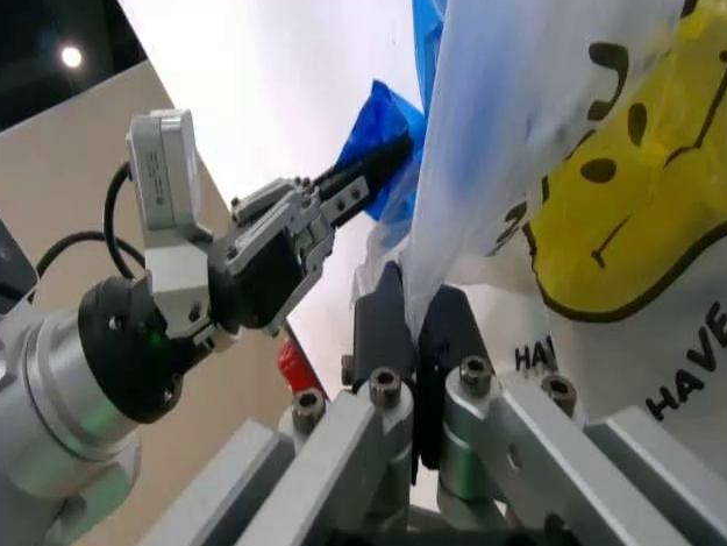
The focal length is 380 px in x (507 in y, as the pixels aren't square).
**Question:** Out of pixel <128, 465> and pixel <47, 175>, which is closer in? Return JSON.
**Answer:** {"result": "pixel <128, 465>"}

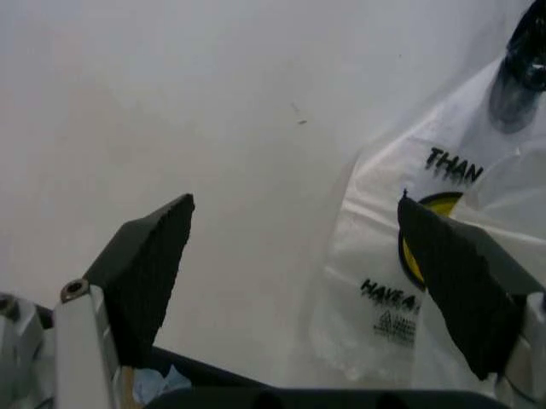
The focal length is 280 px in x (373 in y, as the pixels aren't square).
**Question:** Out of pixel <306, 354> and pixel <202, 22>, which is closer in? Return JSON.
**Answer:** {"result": "pixel <202, 22>"}

